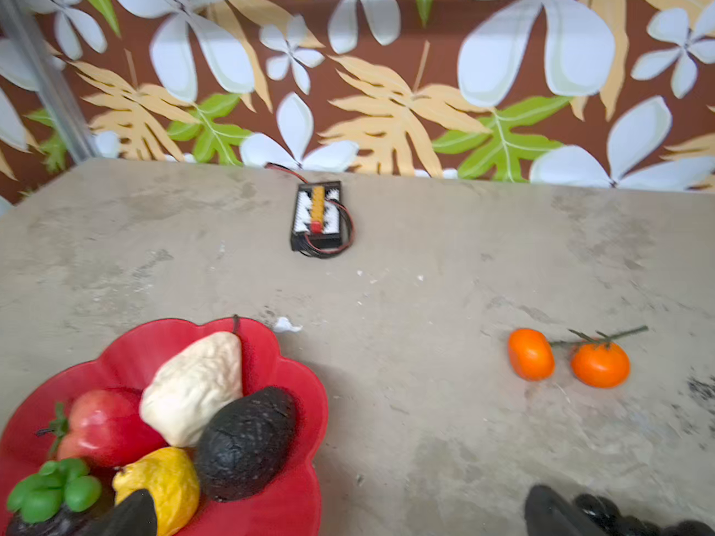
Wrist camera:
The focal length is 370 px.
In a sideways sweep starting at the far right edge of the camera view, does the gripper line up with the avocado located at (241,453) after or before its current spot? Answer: After
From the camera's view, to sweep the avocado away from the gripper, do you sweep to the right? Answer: No
